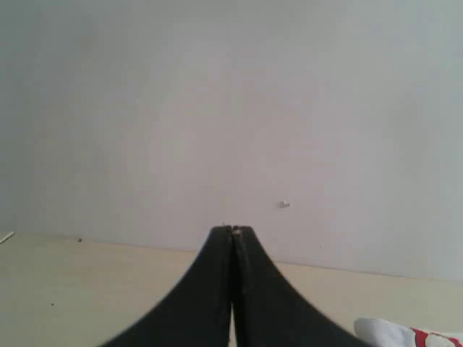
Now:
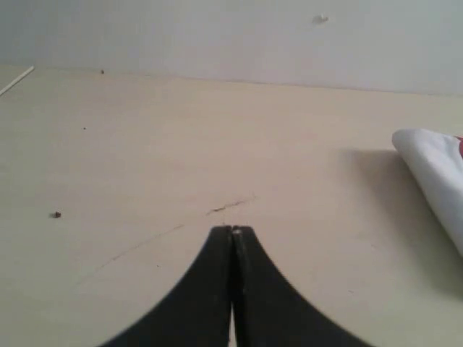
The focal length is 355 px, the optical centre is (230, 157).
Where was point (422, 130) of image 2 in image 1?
[381, 320]
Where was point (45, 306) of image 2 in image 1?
out of view
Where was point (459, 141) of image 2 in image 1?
[414, 333]
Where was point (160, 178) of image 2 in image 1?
out of view
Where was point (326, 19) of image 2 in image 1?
[288, 204]
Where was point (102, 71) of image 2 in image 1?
[80, 240]
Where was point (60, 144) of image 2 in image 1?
[24, 322]
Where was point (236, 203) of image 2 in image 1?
out of view
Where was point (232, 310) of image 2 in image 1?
on the gripper
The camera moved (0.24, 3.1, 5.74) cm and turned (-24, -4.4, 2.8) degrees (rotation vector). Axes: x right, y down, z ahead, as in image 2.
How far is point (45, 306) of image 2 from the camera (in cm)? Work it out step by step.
In image 1: out of view, so can't triangulate
Depth ≈ 27.9 cm
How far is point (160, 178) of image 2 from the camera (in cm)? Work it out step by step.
In image 1: out of view, so can't triangulate
Depth ≈ 41.5 cm
